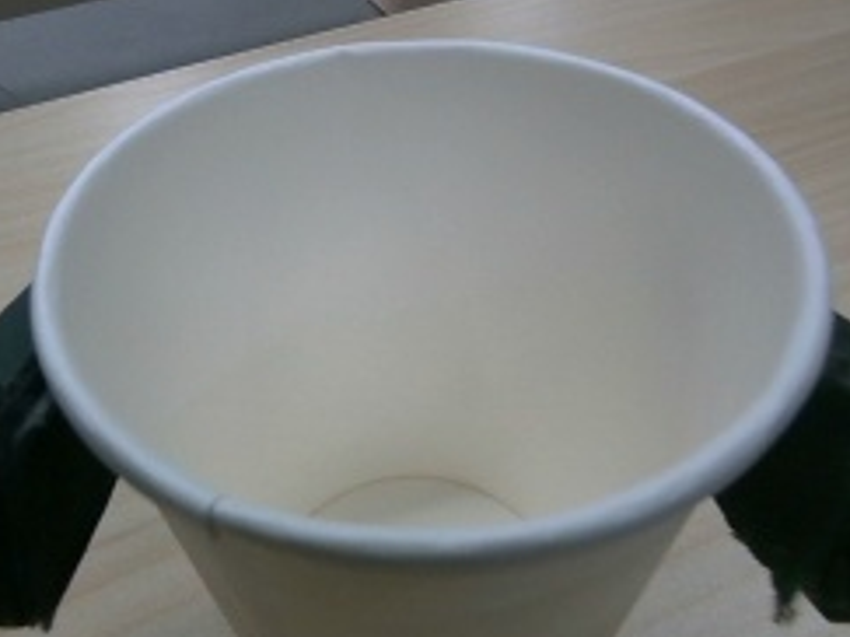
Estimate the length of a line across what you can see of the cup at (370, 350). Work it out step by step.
Real span ~ 6.0 cm
Edge pixels: (36, 350), (827, 350)
Span in pixels = 827 - 36 = 791 px
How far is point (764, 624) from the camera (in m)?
0.124
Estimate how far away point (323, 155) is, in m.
0.093
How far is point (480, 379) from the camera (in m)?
0.107
